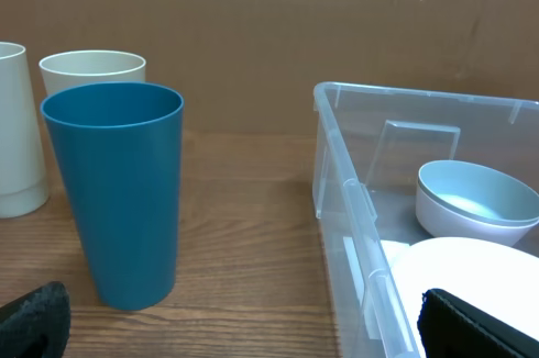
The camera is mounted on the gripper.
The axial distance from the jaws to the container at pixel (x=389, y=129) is 33.9 centimeters.
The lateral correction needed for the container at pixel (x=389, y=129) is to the right.
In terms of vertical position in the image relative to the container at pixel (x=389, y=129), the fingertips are further down.
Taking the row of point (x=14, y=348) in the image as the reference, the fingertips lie above it.
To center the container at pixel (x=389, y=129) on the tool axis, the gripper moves 17.1 centimeters right and 6.7 centimeters down.
